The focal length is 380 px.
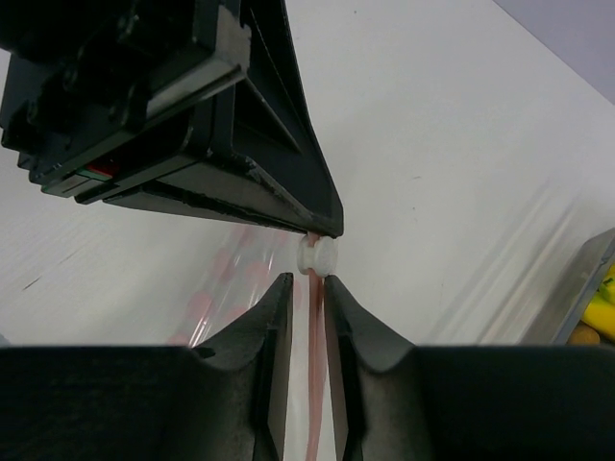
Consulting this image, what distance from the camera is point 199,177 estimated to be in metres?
0.084

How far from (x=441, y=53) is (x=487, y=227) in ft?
0.781

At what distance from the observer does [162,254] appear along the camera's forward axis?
354mm

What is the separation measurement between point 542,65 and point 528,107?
0.261 feet

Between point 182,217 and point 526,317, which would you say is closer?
point 182,217

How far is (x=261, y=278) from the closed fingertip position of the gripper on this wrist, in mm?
223

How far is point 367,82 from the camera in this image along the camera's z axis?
1.487ft

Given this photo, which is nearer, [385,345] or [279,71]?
[385,345]

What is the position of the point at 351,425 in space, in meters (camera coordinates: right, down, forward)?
(0.007, 0.032, 0.062)

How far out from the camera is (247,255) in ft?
1.211

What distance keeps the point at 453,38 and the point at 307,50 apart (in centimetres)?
20.4

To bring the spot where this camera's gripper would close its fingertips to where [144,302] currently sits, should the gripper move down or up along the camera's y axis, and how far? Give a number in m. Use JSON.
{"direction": "down", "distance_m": 0.042}

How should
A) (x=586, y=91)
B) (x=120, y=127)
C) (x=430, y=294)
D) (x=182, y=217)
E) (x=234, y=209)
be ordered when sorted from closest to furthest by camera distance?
1. (x=120, y=127)
2. (x=234, y=209)
3. (x=182, y=217)
4. (x=430, y=294)
5. (x=586, y=91)

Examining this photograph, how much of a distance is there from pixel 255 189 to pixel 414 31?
19.47 inches

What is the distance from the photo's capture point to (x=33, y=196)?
1.136 ft

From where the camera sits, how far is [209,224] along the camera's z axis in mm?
370

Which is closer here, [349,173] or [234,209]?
[234,209]

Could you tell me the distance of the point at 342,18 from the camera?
47.3 cm

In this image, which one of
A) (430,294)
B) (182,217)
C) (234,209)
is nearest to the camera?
(234,209)

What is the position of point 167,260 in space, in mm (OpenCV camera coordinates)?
(-135, 25, 353)

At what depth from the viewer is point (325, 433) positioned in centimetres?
34.1

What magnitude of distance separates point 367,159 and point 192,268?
0.725ft

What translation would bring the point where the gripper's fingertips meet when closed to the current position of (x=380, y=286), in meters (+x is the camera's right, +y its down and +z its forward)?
(0.072, 0.034, 0.237)

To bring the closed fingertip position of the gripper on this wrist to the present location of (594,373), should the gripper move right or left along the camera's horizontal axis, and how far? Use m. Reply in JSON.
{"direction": "right", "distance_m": 0.027}

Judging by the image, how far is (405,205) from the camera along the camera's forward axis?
0.417 metres

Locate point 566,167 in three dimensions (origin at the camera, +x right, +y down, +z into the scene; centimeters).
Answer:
(32.6, -8.6, 47.5)

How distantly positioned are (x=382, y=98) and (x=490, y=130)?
14.4cm
